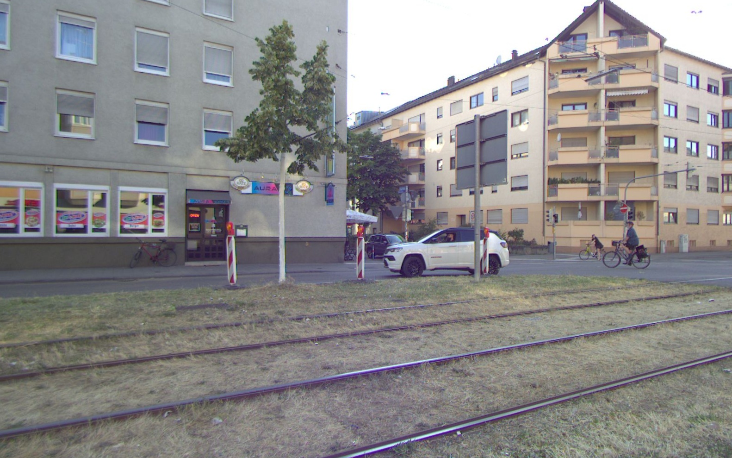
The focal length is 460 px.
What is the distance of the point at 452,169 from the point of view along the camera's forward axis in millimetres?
12961

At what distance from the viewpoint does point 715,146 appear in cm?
3954

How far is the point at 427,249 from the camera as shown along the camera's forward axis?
50.1ft

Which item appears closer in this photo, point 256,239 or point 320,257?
point 256,239

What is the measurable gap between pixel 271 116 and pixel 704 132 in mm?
43437

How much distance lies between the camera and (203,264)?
1820 centimetres

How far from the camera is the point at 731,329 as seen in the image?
641cm

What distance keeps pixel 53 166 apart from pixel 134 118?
129 inches

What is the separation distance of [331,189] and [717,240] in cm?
3785

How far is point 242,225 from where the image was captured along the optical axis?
20053mm

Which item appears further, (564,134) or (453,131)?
(564,134)

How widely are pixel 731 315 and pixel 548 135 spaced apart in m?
32.5

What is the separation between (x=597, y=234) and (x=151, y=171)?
31014 mm

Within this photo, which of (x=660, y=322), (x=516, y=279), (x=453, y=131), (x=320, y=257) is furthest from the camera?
(x=320, y=257)

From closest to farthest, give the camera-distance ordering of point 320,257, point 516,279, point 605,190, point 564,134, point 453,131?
point 516,279 → point 453,131 → point 320,257 → point 605,190 → point 564,134

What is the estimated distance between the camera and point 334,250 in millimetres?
22225

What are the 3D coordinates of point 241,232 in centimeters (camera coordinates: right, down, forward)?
(-537, 16, 1999)

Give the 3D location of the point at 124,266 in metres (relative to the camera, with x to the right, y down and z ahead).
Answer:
(-8.79, 1.30, 16.96)

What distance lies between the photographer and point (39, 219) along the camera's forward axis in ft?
54.7

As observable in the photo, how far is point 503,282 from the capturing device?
11023 mm

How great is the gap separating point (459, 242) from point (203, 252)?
35.7 ft

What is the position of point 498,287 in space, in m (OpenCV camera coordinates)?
(3.04, 1.29, 10.35)
